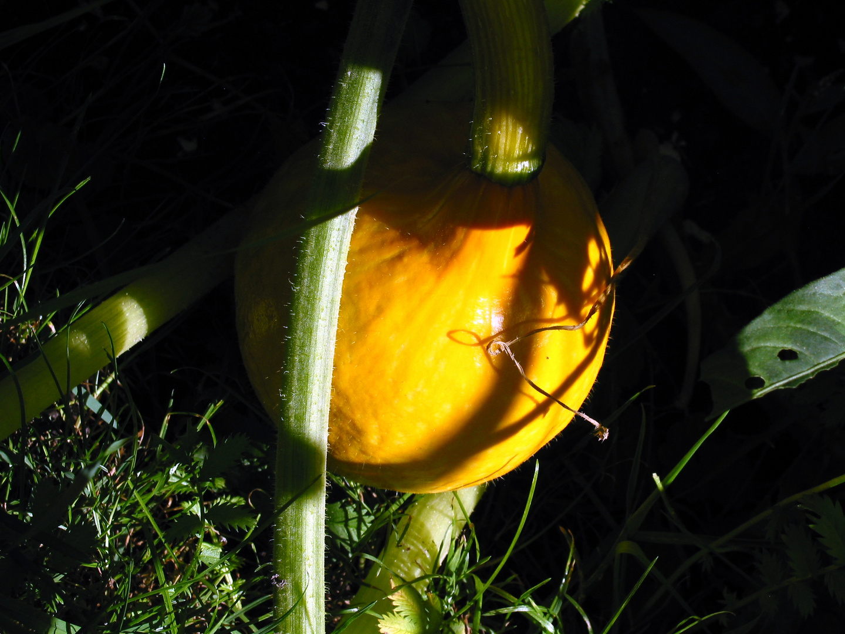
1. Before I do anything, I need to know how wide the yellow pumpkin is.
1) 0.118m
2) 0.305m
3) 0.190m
3) 0.190m
